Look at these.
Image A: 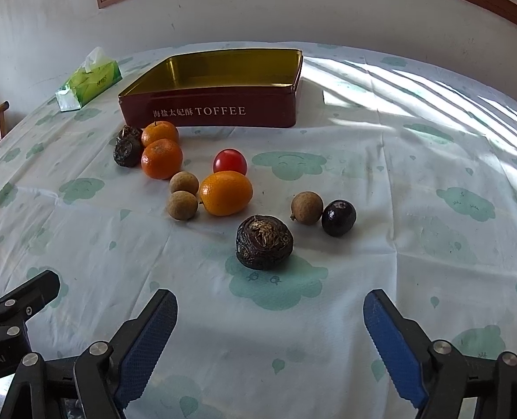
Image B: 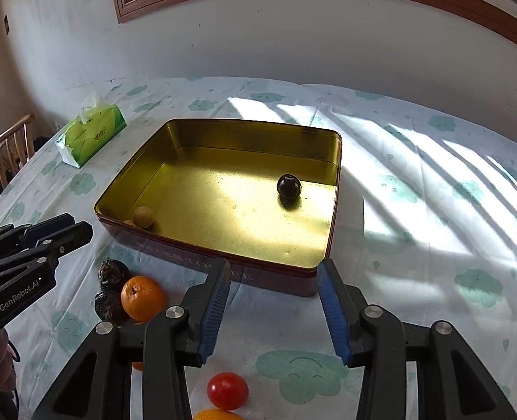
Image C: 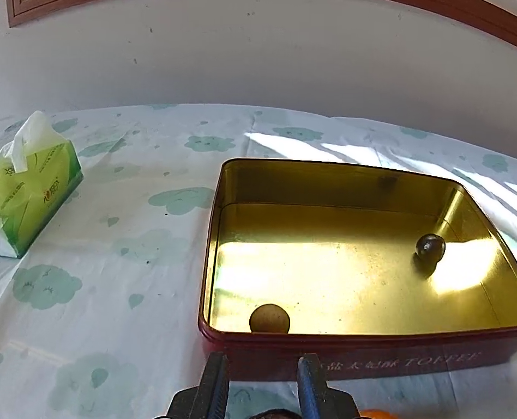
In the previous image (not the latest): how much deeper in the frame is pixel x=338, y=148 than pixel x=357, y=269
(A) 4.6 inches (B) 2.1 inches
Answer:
B
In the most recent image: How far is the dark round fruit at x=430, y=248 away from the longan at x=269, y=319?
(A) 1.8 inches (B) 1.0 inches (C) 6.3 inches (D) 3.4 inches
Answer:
C
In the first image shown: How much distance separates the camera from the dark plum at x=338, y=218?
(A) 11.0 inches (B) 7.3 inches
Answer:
B
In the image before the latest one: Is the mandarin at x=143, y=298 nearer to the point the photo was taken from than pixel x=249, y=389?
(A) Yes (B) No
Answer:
B
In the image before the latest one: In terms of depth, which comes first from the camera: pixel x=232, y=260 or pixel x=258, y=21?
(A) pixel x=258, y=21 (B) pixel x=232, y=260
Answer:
B
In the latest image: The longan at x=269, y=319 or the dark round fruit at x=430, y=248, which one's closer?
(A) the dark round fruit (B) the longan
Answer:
B
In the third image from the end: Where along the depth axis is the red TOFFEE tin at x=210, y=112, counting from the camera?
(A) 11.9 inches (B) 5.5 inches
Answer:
A
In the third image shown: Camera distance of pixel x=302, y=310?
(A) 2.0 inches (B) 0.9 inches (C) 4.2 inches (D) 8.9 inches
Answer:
D
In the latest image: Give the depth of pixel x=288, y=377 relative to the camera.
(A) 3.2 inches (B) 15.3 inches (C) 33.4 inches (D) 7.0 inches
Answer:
D
